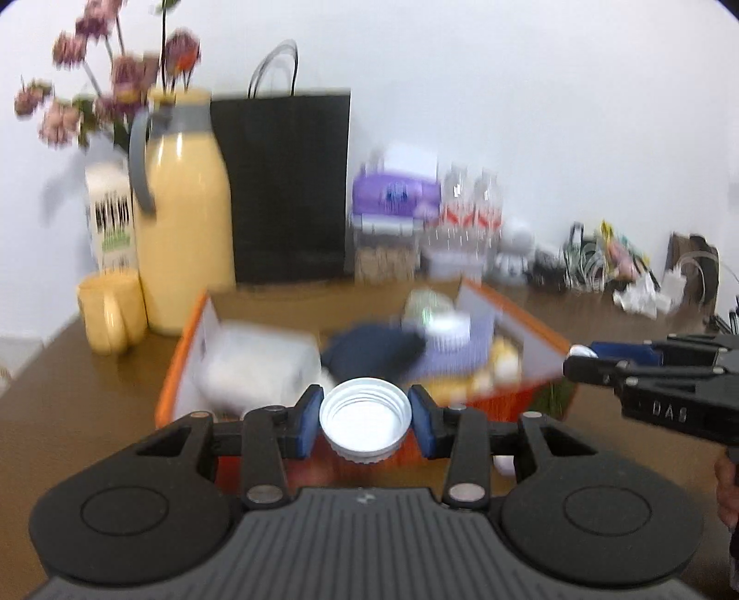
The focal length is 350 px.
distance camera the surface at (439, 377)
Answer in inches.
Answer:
9.8
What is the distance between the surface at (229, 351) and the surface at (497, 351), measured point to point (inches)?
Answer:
8.1
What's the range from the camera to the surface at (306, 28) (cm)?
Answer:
47.7
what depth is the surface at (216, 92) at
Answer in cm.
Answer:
50.1
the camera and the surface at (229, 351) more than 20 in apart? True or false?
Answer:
false
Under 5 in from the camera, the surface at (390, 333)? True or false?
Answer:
false
